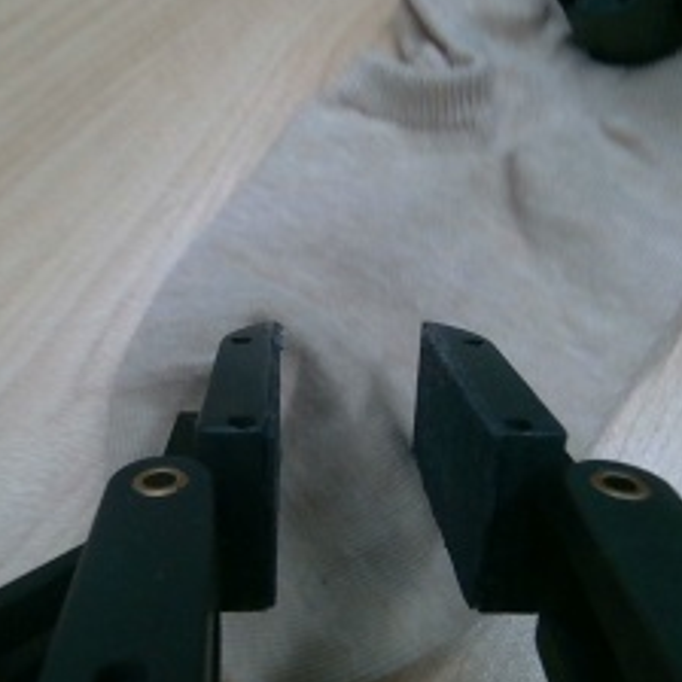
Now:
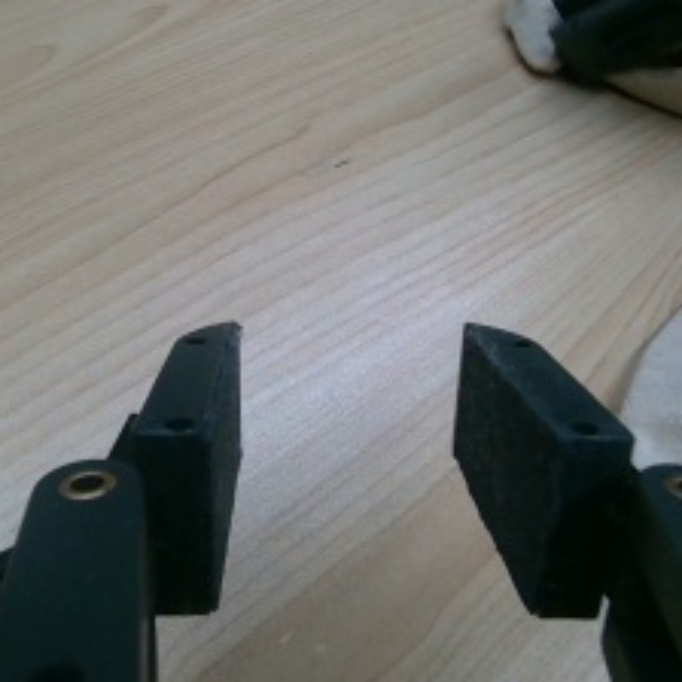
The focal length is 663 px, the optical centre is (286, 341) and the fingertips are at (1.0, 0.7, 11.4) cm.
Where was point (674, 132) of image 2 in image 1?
out of view
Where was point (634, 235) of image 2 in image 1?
[193, 104]
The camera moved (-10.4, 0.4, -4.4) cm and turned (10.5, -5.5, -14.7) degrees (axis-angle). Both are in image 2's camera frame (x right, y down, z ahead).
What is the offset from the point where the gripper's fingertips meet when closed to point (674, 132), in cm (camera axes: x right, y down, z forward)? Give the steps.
Match in image 1: out of view, so can't triangulate
Depth ≈ 23.7 cm
Right of the camera ≈ 14.0 cm
Down from the camera ≈ -7.6 cm
From the fingertips = (right, down, depth) − fingertips = (14.0, -7.6, 23.7) − (1.0, 0.7, 11.4) = (13.0, -8.3, 12.3) cm
Would closing now pinch that exact spot? no
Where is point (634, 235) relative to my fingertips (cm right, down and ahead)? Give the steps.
Match in image 1: (193, 104)
Lens distortion: small
Without the rotation = (193, 104) rotated by (-10.5, 5.5, 14.7) degrees = (304, 227)
Parallax in x = 304 − 634 = -330 px
Pixels from centre = 304 − 286 = 18 px
Depth = (focal length × move right − pixels from centre × move ahead) / parallax = (663 × (-10.4) − 18 × (-4.4)) / (-330) = (-6895.2 − (-79.2)) / (-330) = -6816 / (-330) = 20.7 cm
Right of the camera = (x − centre x) × depth / focal length = (634 − 286) × 20.7 / 663 = 10.9 cm
Down from the camera = (y − centre y) × depth / focal length = (235 − 341) × 20.7 / 663 = -3.3 cm
From the fingertips = (right, down, depth) − fingertips = (10.9, -3.3, 20.7) − (1.0, 0.7, 11.4) = (9.9, -4.0, 9.3) cm
Would closing now pinch that exact spot? no
